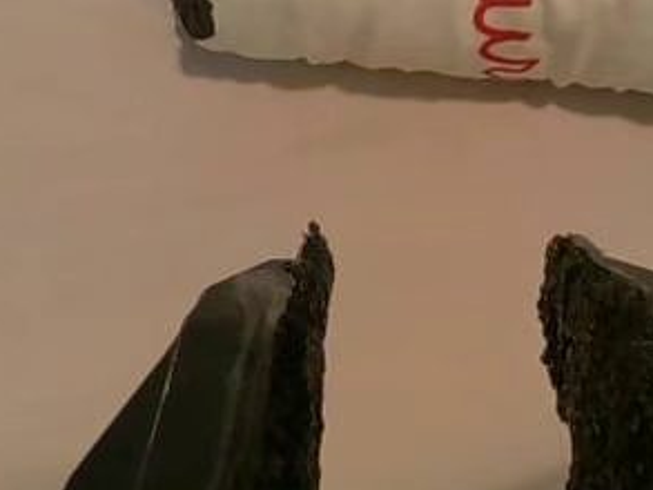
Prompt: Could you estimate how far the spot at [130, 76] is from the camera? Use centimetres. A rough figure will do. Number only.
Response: 37

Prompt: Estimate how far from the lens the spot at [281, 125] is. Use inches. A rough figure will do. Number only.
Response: 14

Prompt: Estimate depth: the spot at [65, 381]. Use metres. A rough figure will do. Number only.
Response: 0.32

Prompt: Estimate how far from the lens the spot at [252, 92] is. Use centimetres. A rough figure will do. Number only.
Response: 37

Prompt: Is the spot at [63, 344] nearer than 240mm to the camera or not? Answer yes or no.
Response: no

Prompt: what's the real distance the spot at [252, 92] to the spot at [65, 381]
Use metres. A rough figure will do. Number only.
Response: 0.14

